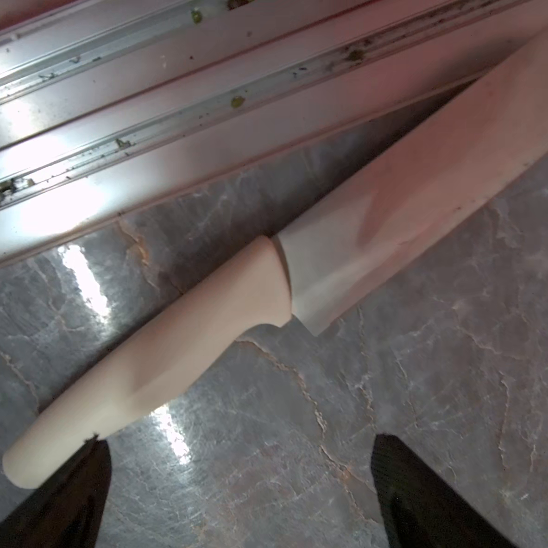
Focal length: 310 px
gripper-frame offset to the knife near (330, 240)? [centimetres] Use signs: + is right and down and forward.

[3, -5, 5]

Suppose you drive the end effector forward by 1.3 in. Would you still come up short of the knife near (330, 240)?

Yes

